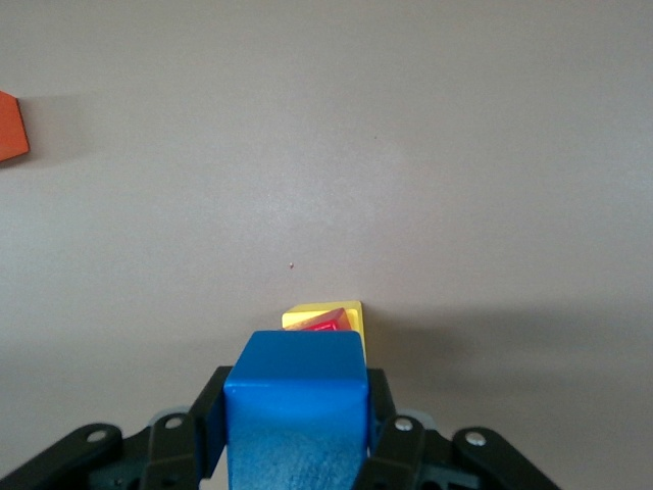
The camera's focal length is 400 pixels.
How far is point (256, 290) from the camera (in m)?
0.302
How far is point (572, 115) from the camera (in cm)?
27.8
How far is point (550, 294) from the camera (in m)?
0.277
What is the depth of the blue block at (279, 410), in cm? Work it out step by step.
Real span ≈ 4.6 cm
Opposite edges: (225, 410), (367, 410)
Apparent span = 367 − 225 = 142 px
Distance from the camera = focal length × real span ÷ apparent span = 400 × 4.6 ÷ 142 = 13.0 cm
